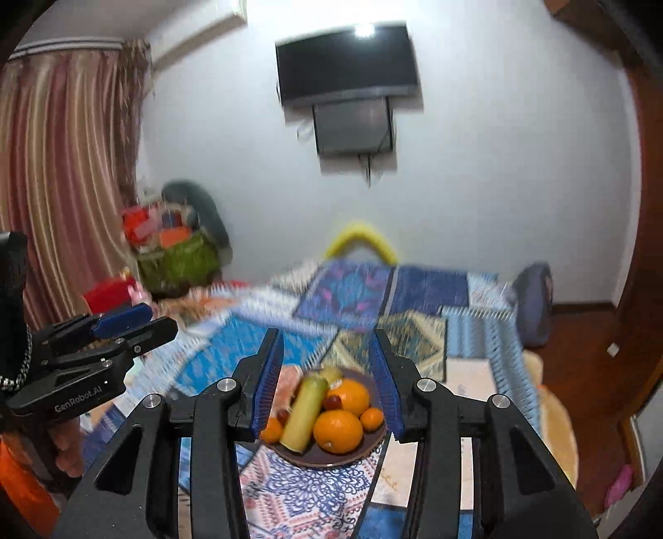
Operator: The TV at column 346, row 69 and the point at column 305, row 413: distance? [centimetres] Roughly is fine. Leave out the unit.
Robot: 141
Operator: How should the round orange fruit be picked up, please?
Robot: Gently, without squeezing hard
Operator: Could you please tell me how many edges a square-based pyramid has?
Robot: Eight edges
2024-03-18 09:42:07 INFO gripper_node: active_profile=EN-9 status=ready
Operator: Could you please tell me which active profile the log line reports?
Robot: The active profile is EN-9.
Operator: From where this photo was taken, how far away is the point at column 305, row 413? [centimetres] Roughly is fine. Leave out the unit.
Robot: 30
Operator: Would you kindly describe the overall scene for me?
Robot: This is an indoor room with pale walls, a curtain on the left and dark screen-like panels mounted on the far wall. A table covered with a colourful patchwork cloth holds a dish of fruit, and black gripper jaws with blue pads reach in from the bottom of the view. Assorted bags and other items are piled near the curtain.
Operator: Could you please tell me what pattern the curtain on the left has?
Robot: Vertical stripes
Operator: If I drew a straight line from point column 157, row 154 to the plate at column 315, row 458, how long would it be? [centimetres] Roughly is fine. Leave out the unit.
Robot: 221
